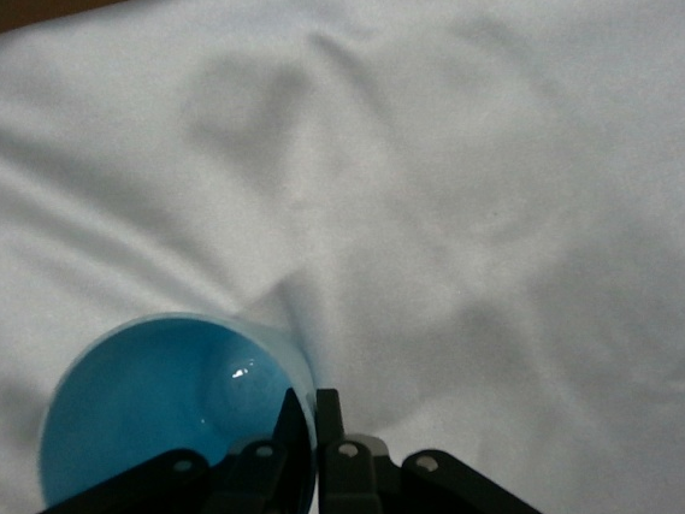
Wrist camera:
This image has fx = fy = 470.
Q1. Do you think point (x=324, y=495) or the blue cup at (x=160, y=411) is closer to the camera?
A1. point (x=324, y=495)

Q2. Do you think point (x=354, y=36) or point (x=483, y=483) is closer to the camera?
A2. point (x=483, y=483)

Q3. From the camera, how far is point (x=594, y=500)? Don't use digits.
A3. twenty centimetres

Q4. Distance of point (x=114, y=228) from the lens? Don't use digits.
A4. twenty-one centimetres

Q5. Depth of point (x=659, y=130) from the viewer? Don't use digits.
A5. twenty-one centimetres

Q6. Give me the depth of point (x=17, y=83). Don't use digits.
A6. twenty-one centimetres

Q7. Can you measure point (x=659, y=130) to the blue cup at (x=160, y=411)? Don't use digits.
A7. twenty-five centimetres

